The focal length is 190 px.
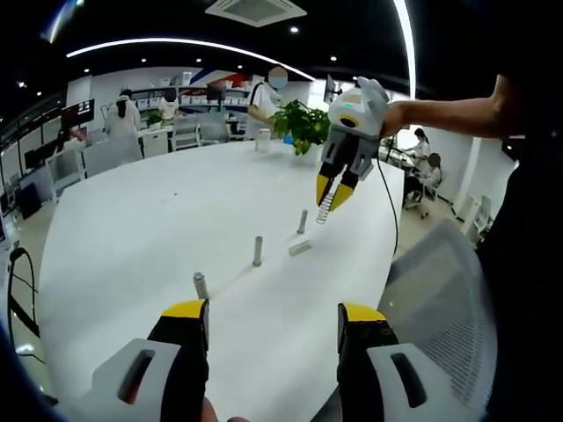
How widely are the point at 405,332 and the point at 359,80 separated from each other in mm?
383

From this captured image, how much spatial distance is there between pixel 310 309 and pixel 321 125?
777 millimetres

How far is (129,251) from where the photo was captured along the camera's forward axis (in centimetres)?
28.9

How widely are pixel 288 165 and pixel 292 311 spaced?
752mm

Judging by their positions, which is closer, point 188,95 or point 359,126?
point 359,126

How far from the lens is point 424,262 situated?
0.926 feet

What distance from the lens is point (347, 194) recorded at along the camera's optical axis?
10.20 inches

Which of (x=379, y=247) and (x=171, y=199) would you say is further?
(x=171, y=199)

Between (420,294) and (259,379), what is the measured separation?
1.013ft

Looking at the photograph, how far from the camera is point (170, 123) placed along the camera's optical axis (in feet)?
9.04

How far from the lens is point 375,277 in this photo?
322 millimetres

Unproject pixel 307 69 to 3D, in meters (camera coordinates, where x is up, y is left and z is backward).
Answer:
(4.692, -0.955, -4.359)

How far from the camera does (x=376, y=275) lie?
325mm

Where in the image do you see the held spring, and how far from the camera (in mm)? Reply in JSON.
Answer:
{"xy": [323, 207], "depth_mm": 287}

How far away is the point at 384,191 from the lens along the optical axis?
794mm

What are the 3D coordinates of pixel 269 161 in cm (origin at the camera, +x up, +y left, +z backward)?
(29.6, 3.7, -91.8)

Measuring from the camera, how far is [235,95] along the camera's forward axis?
15.866ft

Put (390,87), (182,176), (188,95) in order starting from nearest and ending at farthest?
1. (182,176)
2. (390,87)
3. (188,95)
